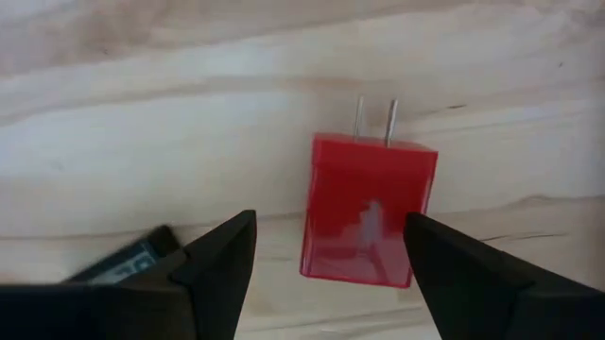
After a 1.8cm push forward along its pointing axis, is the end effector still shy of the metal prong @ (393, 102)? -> Yes.
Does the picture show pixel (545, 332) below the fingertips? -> Yes.
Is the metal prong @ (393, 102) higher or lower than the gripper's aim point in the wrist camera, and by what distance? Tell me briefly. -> 3.6cm up in the wrist view.
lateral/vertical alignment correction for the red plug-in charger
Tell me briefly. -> Correction is 0.7cm to the right and 0.6cm up.
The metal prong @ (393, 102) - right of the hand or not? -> Yes.
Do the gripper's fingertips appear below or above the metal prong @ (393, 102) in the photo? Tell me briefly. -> In the photo, the gripper's fingertips are below the metal prong @ (393, 102).
